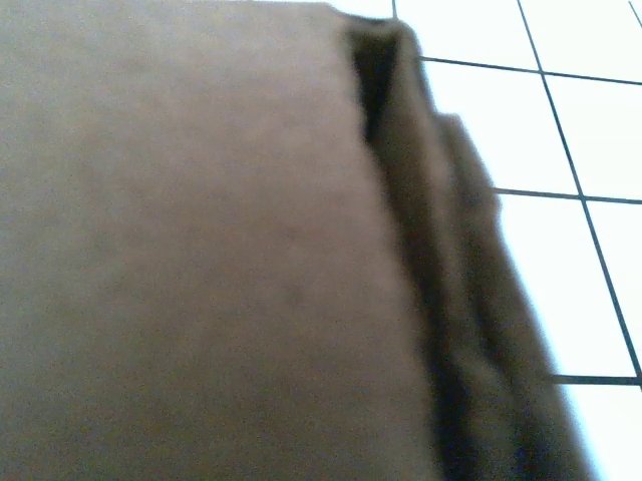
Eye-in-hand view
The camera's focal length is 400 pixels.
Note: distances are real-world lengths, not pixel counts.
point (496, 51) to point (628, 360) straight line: 8.2 inches
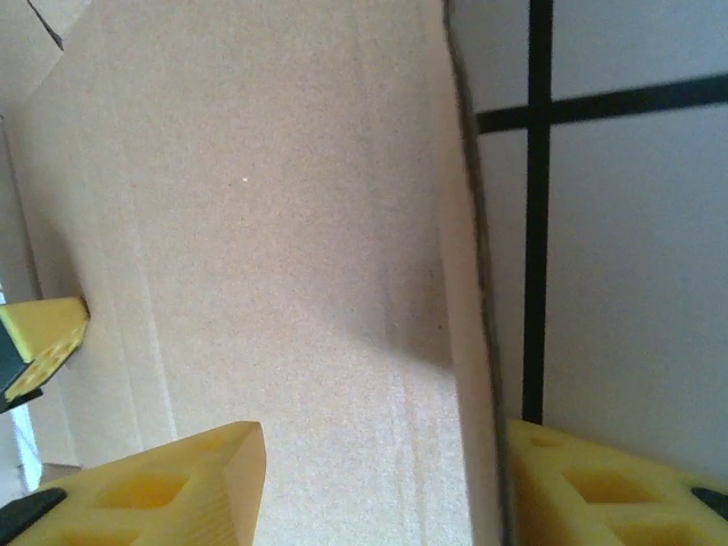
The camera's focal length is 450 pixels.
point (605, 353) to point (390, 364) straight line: 1.9 inches
